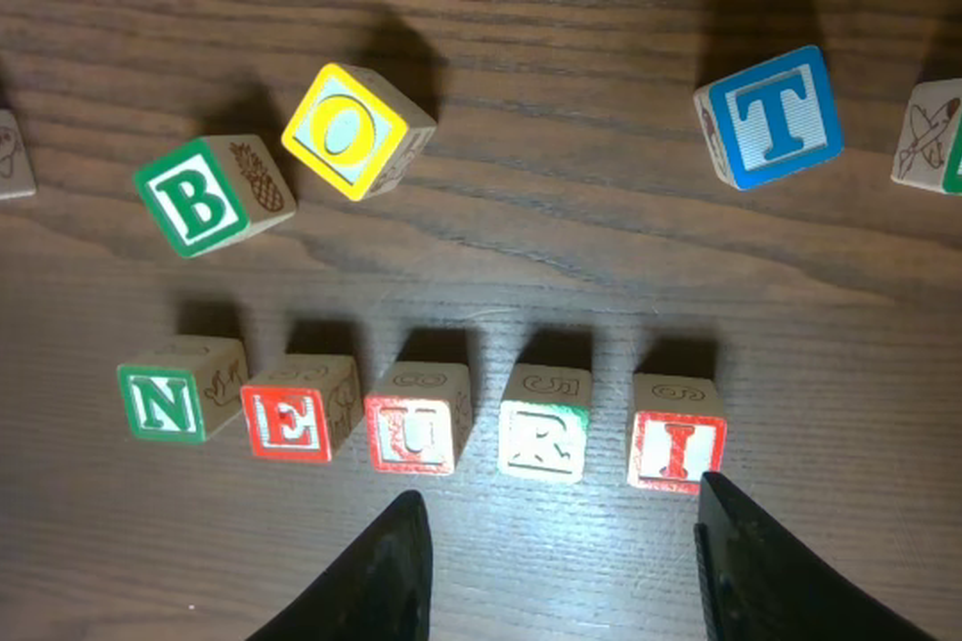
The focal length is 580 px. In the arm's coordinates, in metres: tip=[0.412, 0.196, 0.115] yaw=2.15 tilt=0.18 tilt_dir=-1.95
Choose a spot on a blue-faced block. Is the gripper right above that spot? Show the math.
Blue-faced block: at (768, 113)
Spot straight below the gripper: (583, 322)
Gap right in the picture ≈ 0.050 m
Gap up in the picture ≈ 0.070 m
Picture right, in the arm's axes = (cos(yaw), sin(yaw)) = (cos(2.15), sin(2.15)) = (-0.547, 0.837)
Picture up, in the arm's axes = (-sin(yaw), cos(yaw)) = (-0.837, -0.547)
Move = gap right × picture right + gap up × picture up = 0.050 × (-0.547, 0.837) + 0.070 × (-0.837, -0.547) = (-0.086, 0.004) m
Goal = tip + move = (0.412, 0.196) + (-0.086, 0.004) = (0.326, 0.200) m
Distance to move = √((-0.086)² + 0.004²) = 0.086 m
Lined up (within 0.02 m)? 0.086 ≥ 0.02, so no
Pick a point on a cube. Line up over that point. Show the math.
Cube: at (360, 132)
Spot straight below the gripper: (583, 322)
Gap right in the picture ≈ -0.065 m
Gap up in the picture ≈ 0.065 m
Picture right, in the arm's axes = (cos(yaw), sin(yaw)) = (cos(2.15), sin(2.15)) = (-0.547, 0.837)
Picture up, in the arm's axes = (-sin(yaw), cos(yaw)) = (-0.837, -0.547)
Move = gap right × picture right + gap up × picture up = -0.065 × (-0.547, 0.837) + 0.065 × (-0.837, -0.547) = (-0.019, -0.090) m
Goal = tip + move = (0.412, 0.196) + (-0.019, -0.090) = (0.393, 0.106) m
Distance to move = √((-0.019)² + (-0.090)²) = 0.092 m
Already lined up (within 0.02 m)? 0.092 ≥ 0.02, so no
